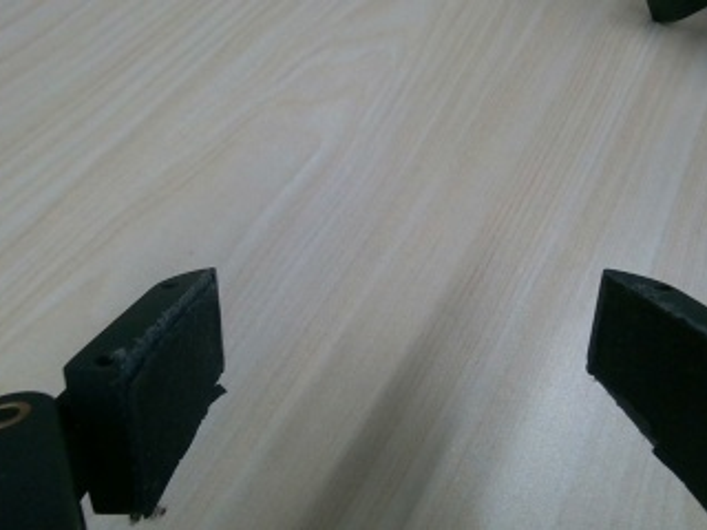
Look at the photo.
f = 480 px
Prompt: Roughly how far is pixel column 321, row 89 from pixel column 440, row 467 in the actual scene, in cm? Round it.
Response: 14 cm.

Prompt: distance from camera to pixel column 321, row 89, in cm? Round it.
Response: 19 cm.

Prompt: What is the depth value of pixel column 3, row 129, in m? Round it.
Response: 0.17 m.

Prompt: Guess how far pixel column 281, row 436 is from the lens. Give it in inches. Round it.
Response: 5 in.

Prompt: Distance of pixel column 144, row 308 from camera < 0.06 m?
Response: No.

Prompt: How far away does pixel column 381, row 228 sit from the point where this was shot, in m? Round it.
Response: 0.17 m.

